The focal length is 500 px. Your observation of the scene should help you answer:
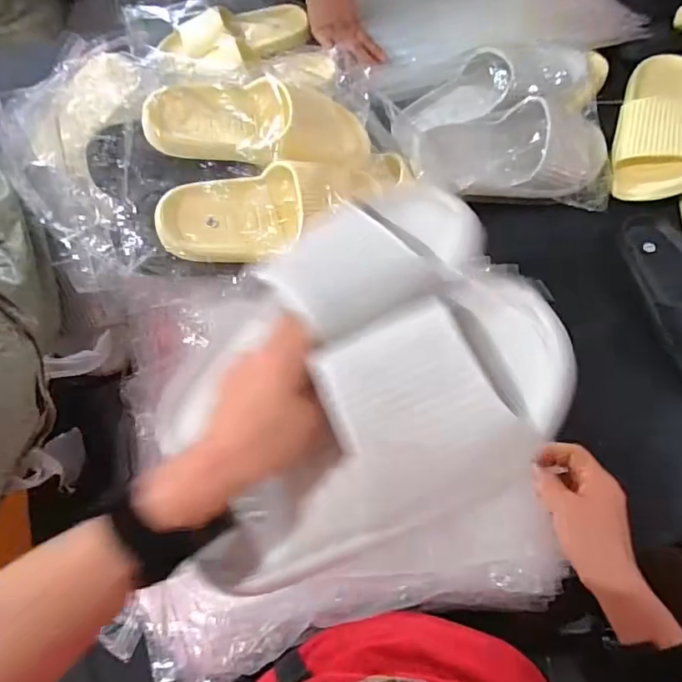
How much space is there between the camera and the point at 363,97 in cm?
60.4

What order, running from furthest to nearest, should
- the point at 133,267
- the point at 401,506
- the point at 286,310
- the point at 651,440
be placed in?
1. the point at 651,440
2. the point at 133,267
3. the point at 286,310
4. the point at 401,506

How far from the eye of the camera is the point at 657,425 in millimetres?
614

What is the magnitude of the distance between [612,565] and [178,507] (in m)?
0.329

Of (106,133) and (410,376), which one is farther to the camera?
(106,133)

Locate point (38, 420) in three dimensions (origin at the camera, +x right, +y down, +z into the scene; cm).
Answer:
(-26.3, 6.9, 43.1)

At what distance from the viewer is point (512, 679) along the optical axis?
0.372 meters

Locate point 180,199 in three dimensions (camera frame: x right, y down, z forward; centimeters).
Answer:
(-16.4, -14.4, 50.6)

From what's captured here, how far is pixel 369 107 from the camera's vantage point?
60.4 centimetres

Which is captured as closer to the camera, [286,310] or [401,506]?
[401,506]

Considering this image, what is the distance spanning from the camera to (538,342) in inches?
11.61

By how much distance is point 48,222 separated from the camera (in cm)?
48.4

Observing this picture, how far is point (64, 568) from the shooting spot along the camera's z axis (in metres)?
0.245

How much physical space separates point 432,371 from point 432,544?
0.867 ft

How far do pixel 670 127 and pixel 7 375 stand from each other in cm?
82.4

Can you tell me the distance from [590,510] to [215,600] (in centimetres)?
32.5

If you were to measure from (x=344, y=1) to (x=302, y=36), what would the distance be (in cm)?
8.5

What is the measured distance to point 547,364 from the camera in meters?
0.289

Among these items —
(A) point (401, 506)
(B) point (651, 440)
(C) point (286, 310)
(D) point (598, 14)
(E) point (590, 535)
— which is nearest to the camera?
(A) point (401, 506)

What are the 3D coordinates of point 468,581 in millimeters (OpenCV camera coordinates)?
(120, 226, 465)

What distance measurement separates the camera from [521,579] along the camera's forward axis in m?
0.448

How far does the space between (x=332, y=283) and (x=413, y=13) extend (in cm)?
70.1

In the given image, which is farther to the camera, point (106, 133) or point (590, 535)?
point (106, 133)
